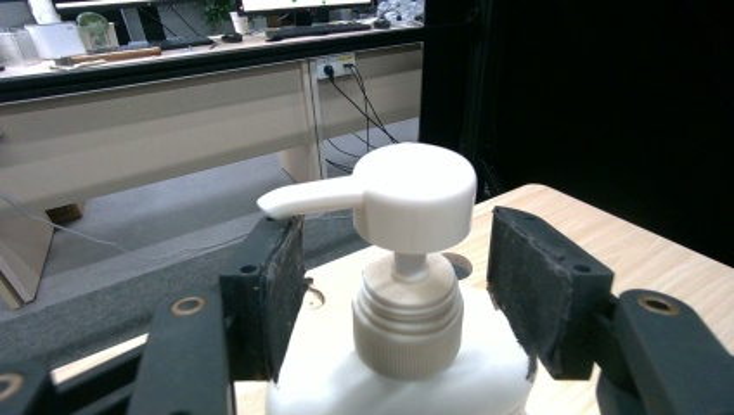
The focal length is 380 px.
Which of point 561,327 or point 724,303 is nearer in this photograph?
point 561,327

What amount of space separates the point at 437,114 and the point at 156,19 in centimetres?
127.0

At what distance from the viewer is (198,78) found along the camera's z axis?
1328mm

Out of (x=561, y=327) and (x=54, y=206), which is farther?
(x=54, y=206)

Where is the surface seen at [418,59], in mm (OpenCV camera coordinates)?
(239, -692, 1745)

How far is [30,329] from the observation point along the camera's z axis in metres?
1.271

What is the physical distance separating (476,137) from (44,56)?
1.594m

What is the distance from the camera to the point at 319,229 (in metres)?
1.702

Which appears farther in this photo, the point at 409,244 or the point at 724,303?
the point at 724,303

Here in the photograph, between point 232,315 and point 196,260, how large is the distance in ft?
5.408

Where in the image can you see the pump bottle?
(407, 260)

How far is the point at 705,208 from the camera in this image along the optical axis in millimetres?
924

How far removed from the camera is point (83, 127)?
1222 millimetres

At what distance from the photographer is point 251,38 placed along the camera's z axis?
5.089 ft

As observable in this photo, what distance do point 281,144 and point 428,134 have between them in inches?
24.58

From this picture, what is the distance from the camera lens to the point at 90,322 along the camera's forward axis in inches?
50.67

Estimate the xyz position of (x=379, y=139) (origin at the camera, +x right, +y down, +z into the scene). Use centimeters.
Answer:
(7.2, -37.3, 203.2)

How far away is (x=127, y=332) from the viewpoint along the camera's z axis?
1.245 metres
